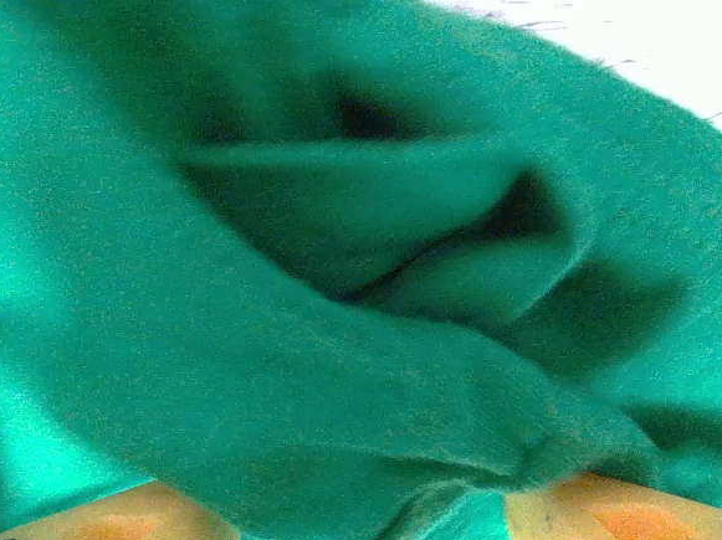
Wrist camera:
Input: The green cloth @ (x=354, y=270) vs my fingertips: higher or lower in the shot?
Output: higher
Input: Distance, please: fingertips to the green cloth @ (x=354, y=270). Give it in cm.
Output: 4.3
